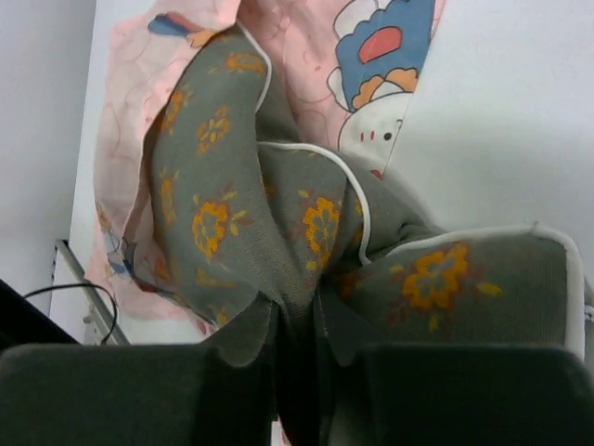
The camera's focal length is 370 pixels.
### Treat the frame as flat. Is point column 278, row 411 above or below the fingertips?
In the frame, point column 278, row 411 is below the fingertips.

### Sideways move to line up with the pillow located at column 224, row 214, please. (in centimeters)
Close to 2.8 centimeters to the left.

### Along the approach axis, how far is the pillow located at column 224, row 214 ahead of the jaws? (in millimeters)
Estimated 16 millimeters.

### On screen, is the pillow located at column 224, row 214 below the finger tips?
No.

